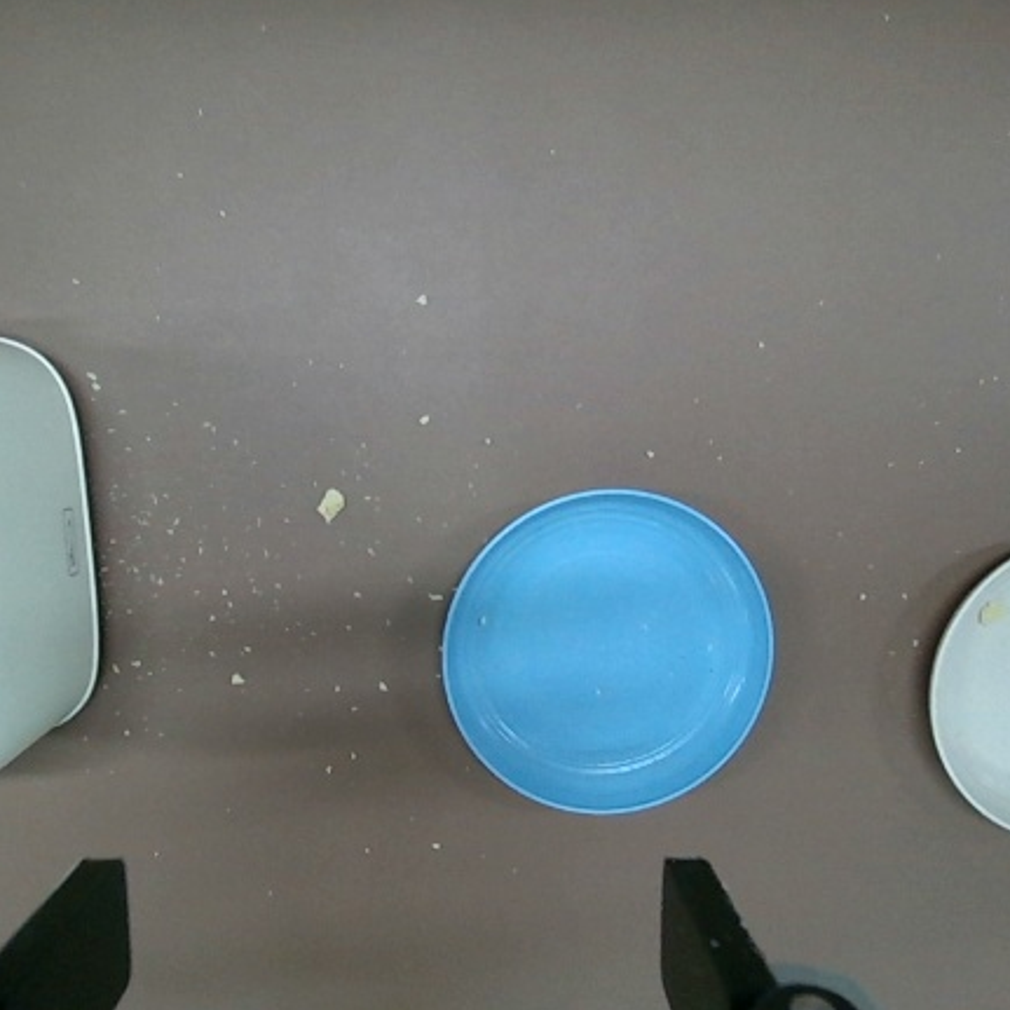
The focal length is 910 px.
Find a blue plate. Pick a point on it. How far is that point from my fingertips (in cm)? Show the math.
Where the fingertips would meet: pixel (398, 878), depth ≈ 16.4 cm
Blue plate: pixel (608, 650), depth ≈ 55.7 cm
Forward = object depth - fingertip depth = 55.7 - 16.4 = 39.3 cm
Right of the fingertips ≈ 10.4 cm
Down from the fingertips ≈ 0.8 cm
Distance = sqrt(forward^2 + right^2 + down^2) = sqrt(39.3^2 + 10.4^2 + 0.8^2) = 40.7 cm
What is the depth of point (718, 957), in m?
0.12
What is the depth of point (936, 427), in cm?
55.2
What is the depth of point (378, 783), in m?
0.57
